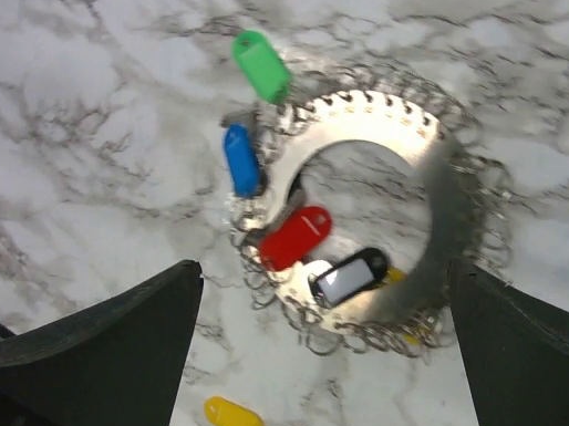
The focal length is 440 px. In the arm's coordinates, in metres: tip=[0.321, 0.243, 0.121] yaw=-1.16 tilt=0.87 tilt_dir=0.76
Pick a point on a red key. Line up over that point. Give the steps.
Red key: pixel (303, 231)
Where the gripper would land: (397, 234)
Error right in the image ≈ -0.053 m
Error up in the image ≈ 0.001 m
Image right, in the arm's axes = (cos(yaw), sin(yaw)) = (cos(-1.16), sin(-1.16)) = (0.399, -0.917)
Image up, in the arm's axes = (-sin(yaw), cos(yaw)) = (0.917, 0.399)
Move = error right × image right + error up × image up = -0.053 × (0.399, -0.917) + 0.001 × (0.917, 0.399) = (-0.020, 0.049) m
New position = tip + move = (0.321, 0.243) + (-0.020, 0.049) = (0.301, 0.292) m
Distance to move = √((-0.020)² + 0.049²) = 0.053 m
Lined up before the move (within 0.02 m)? 0.053 ≥ 0.02, so no
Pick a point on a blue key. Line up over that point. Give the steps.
Blue key: pixel (241, 159)
Where the gripper would land: (397, 234)
Error right in the image ≈ -0.090 m
Error up in the image ≈ 0.045 m
Image right, in the arm's axes = (cos(yaw), sin(yaw)) = (cos(-1.16), sin(-1.16)) = (0.399, -0.917)
Image up, in the arm's axes = (-sin(yaw), cos(yaw)) = (0.917, 0.399)
Move = error right × image right + error up × image up = -0.090 × (0.399, -0.917) + 0.045 × (0.917, 0.399) = (0.005, 0.100) m
New position = tip + move = (0.321, 0.243) + (0.005, 0.100) = (0.326, 0.343) m
Distance to move = √(0.005² + 0.100²) = 0.100 m
Lined up before the move (within 0.02 m)? 0.100 ≥ 0.02, so no
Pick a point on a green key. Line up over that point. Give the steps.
Green key: pixel (256, 58)
Where the gripper would land: (397, 234)
Error right in the image ≈ -0.080 m
Error up in the image ≈ 0.104 m
Image right, in the arm's axes = (cos(yaw), sin(yaw)) = (cos(-1.16), sin(-1.16)) = (0.399, -0.917)
Image up, in the arm's axes = (-sin(yaw), cos(yaw)) = (0.917, 0.399)
Move = error right × image right + error up × image up = -0.080 × (0.399, -0.917) + 0.104 × (0.917, 0.399) = (0.063, 0.115) m
New position = tip + move = (0.321, 0.243) + (0.063, 0.115) = (0.384, 0.358) m
Distance to move = √(0.063² + 0.115²) = 0.131 m
Lined up before the move (within 0.02 m)? 0.131 ≥ 0.02, so no
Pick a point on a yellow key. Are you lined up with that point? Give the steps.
Yellow key: pixel (231, 417)
Where the gripper would land: (397, 234)
Error right in the image ≈ -0.120 m
Error up in the image ≈ -0.133 m
Image right, in the arm's axes = (cos(yaw), sin(yaw)) = (cos(-1.16), sin(-1.16)) = (0.399, -0.917)
Image up, in the arm's axes = (-sin(yaw), cos(yaw)) = (0.917, 0.399)
Move = error right × image right + error up × image up = -0.120 × (0.399, -0.917) + (-0.133) × (0.917, 0.399) = (-0.170, 0.057) m
New position = tip + move = (0.321, 0.243) + (-0.170, 0.057) = (0.151, 0.300) m
Distance to move = √((-0.170)² + 0.057²) = 0.179 m
Lined up (within 0.02 m)? 0.179 ≥ 0.02, so no
